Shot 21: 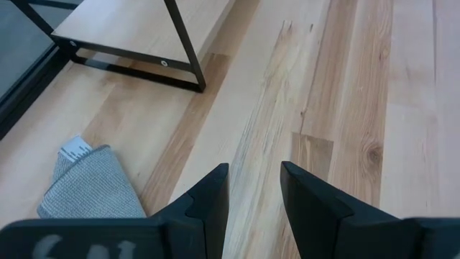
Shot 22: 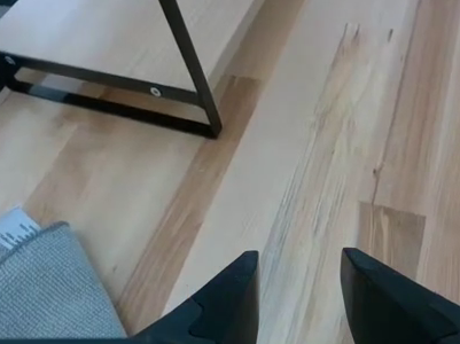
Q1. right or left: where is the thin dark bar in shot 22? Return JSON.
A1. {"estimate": "left"}

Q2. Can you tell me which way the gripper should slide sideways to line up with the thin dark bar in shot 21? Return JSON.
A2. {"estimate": "left"}

